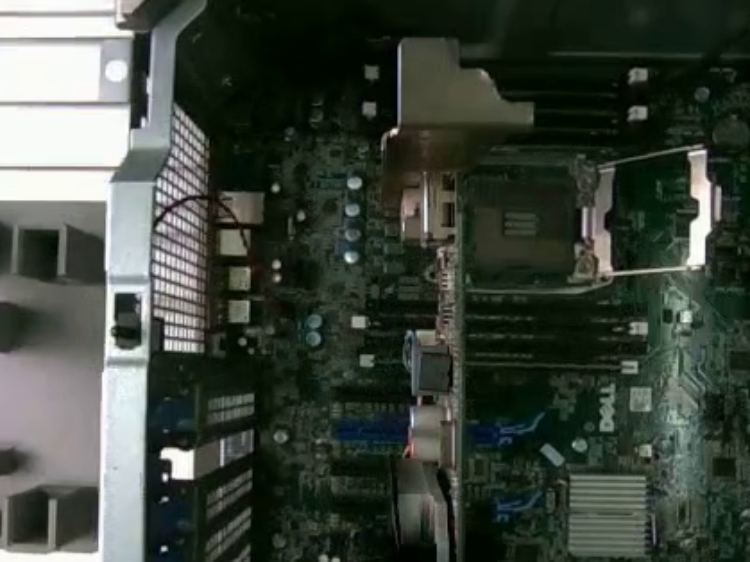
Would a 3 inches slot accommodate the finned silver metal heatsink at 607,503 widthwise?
yes
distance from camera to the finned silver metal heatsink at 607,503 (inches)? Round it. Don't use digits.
fifteen inches
